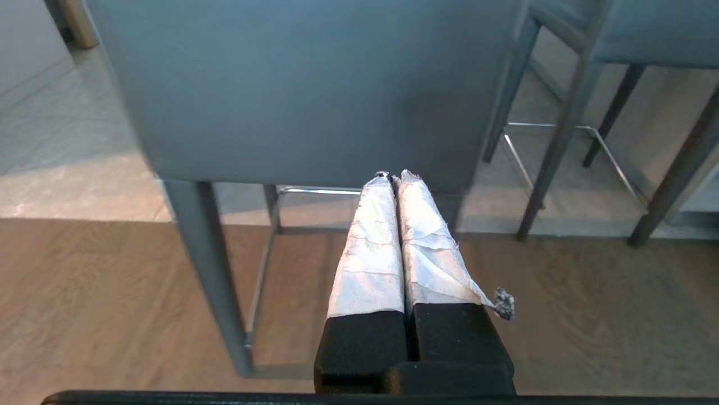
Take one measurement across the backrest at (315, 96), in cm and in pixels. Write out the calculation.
Actual size ≈ 35.3 cm
Endpoints: (123, 96), (496, 96)
Size in the image = 496 - 123 = 373 px
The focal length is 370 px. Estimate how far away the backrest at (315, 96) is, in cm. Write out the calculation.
Distance from the camera = focal length * actual size / size in the image = 370 * 35.3 / 373 = 35.0 cm
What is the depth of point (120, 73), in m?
0.334
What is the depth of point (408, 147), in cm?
37.6
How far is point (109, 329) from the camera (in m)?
0.835
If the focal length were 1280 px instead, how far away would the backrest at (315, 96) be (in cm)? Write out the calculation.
Distance from the camera = focal length * actual size / size in the image = 1280 * 35.3 / 373 = 121.1 cm
